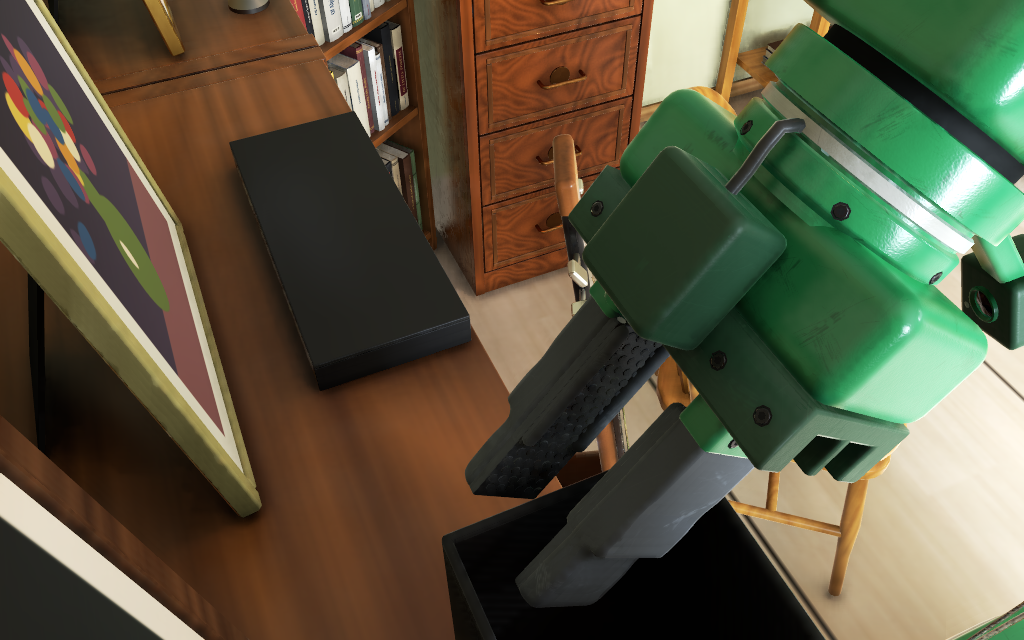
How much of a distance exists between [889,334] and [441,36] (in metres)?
1.81

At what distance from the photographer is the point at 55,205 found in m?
0.32

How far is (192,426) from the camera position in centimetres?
37.3

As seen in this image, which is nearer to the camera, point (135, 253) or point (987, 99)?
point (987, 99)

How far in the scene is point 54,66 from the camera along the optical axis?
0.42 metres

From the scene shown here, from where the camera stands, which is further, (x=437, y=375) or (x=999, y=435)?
(x=999, y=435)

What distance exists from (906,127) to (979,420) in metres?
2.09

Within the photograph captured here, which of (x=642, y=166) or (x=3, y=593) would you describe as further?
(x=642, y=166)

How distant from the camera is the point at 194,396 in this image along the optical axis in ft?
1.32

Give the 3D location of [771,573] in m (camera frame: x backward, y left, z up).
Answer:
(-0.247, -0.073, -0.071)

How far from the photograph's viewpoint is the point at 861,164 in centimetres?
18.8

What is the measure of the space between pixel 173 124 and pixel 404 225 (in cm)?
23.5

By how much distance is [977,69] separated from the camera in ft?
0.54

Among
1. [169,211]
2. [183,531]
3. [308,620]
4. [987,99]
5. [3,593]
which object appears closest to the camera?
[3,593]

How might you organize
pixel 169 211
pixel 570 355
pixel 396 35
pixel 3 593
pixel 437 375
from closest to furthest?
pixel 3 593
pixel 570 355
pixel 437 375
pixel 169 211
pixel 396 35

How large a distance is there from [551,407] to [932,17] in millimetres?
140

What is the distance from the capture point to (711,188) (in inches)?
7.60

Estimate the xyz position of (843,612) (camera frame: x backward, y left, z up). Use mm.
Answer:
(-1699, -639, -564)

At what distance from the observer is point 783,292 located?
19.8 centimetres

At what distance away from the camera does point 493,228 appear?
2.14 metres

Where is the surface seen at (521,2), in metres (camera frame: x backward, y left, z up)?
(-1.747, -0.019, 0.629)

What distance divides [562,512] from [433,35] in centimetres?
179.2

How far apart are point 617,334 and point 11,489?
15.2 centimetres
